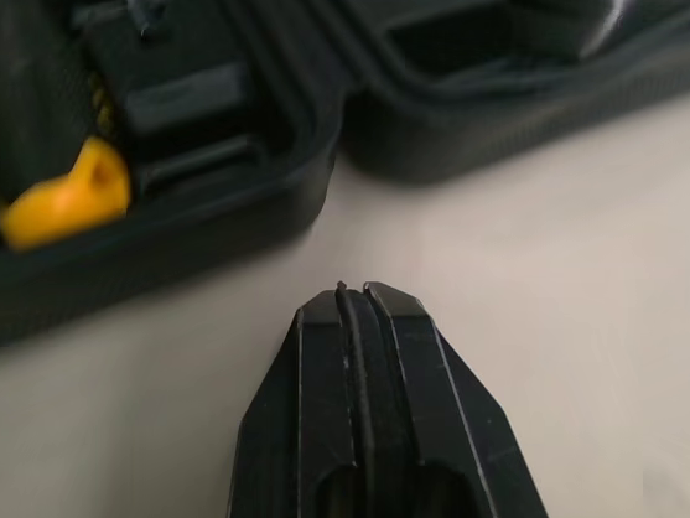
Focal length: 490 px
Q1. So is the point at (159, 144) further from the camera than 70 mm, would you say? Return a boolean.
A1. true

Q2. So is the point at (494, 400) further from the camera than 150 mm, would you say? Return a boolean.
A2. false

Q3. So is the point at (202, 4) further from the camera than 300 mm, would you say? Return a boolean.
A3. false

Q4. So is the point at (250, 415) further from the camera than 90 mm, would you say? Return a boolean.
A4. false

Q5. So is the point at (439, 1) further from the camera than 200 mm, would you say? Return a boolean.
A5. false

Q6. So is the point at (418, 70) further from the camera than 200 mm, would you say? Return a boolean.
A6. false

